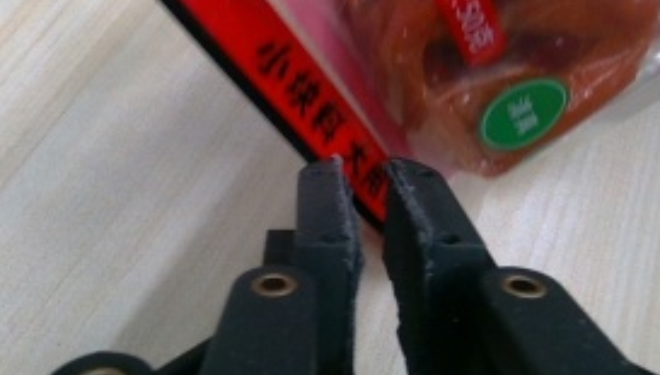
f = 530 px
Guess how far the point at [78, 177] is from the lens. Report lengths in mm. Its depth is about 131 millimetres.
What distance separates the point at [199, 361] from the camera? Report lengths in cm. That's 6.8 centimetres.
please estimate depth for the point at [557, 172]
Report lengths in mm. It's roughly 162 millimetres from the lens.
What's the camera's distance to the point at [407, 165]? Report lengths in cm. The camera is 10.4 centimetres from the point at [407, 165].
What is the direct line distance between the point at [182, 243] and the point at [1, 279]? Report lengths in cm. Best guess: 4.1 centimetres.
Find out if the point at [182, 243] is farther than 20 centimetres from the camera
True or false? false
